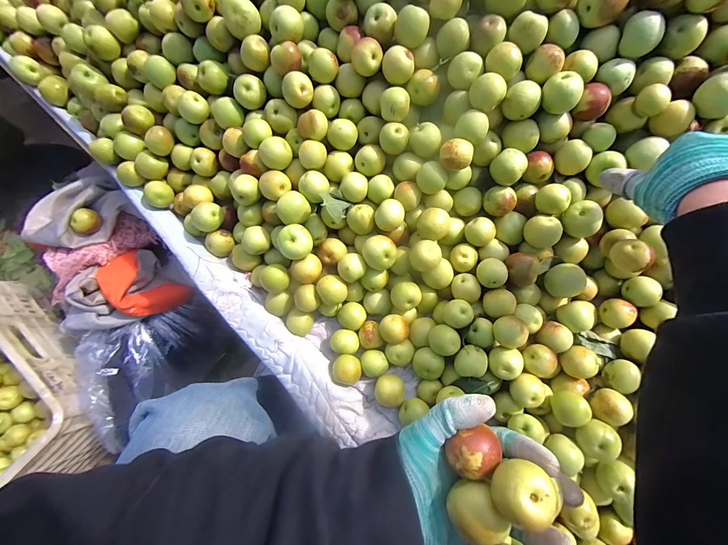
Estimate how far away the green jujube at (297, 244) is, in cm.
38.2
